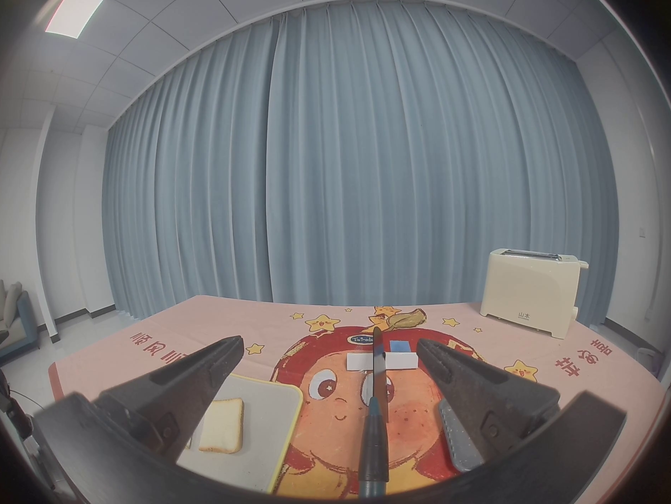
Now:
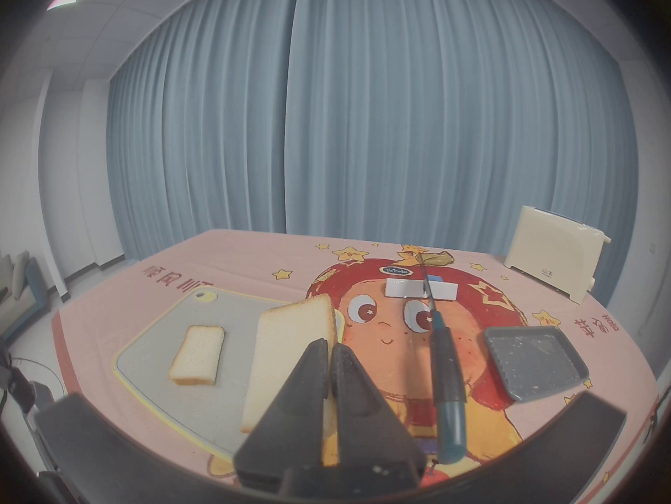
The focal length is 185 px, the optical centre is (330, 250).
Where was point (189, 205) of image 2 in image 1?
[179, 262]
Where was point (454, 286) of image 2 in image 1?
[415, 354]
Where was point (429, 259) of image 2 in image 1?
[400, 321]
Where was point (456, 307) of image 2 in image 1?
[418, 375]
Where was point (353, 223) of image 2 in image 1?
[337, 279]
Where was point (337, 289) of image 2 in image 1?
[303, 364]
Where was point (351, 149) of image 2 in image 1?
[328, 208]
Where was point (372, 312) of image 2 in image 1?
[332, 387]
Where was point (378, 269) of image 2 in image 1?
[346, 339]
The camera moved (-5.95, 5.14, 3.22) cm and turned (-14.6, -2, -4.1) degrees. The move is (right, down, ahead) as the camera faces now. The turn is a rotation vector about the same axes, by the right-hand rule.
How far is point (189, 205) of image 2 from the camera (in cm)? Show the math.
Match in image 1: (179, 262)
Lens distortion: too large to triangulate
Depth by eye ~ 124.5 cm
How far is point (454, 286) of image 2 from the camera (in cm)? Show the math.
Match in image 1: (415, 354)
Lens distortion: too large to triangulate
Depth by eye ~ 25.4 cm
